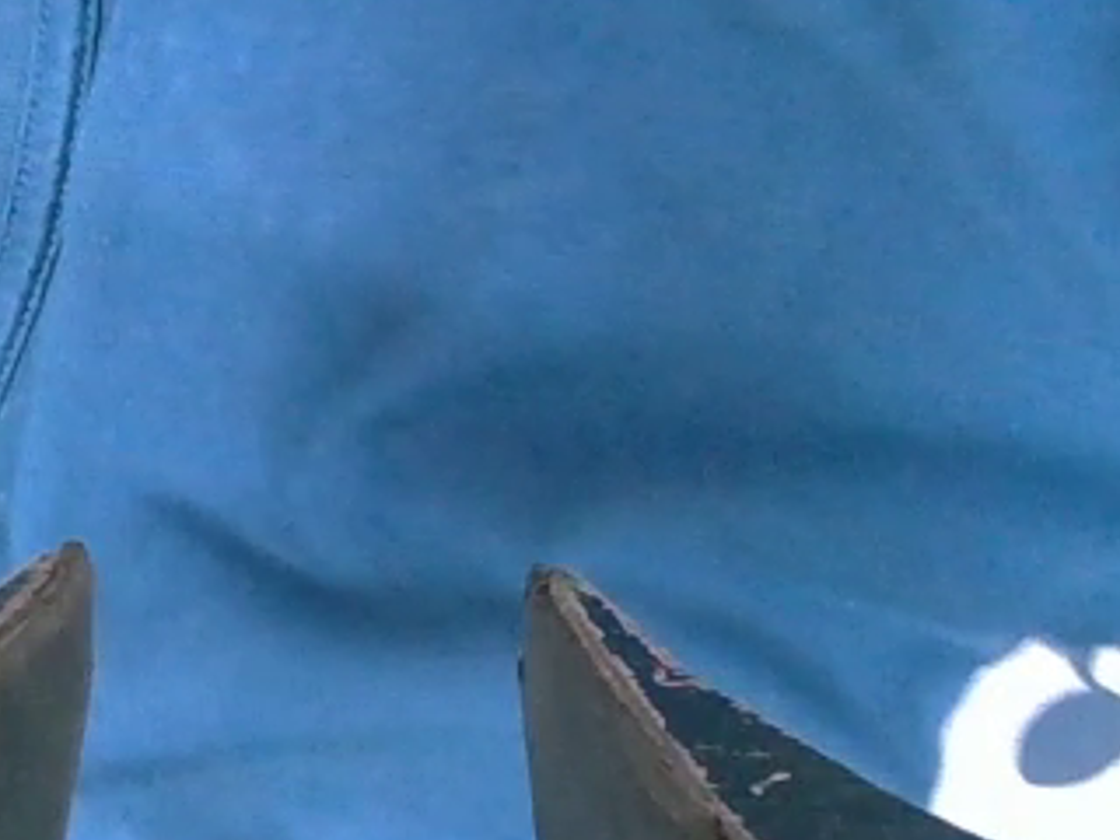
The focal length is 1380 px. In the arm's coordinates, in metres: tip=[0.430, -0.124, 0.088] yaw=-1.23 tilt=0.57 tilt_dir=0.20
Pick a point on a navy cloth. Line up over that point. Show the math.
Navy cloth: pixel (656, 89)
Spot straight below the gripper: (284, 398)
Error right in the picture ≈ 0.057 m
Error up in the picture ≈ 0.049 m
Picture right, in the arm's axes = (cos(yaw), sin(yaw)) = (cos(-1.23), sin(-1.23)) = (0.334, -0.942)
Picture up, in the arm's axes = (-sin(yaw), cos(yaw)) = (0.942, 0.334)
Move = error right × picture right + error up × picture up = 0.057 × (0.334, -0.942) + 0.049 × (0.942, 0.334) = (0.065, -0.037) m
Goal = tip + move = (0.430, -0.124) + (0.065, -0.037) = (0.495, -0.161) m
Length of the move = √(0.065² + (-0.037)²) = 0.075 m
Already lined up (within 0.02 m)? 0.075 ≥ 0.02, so no
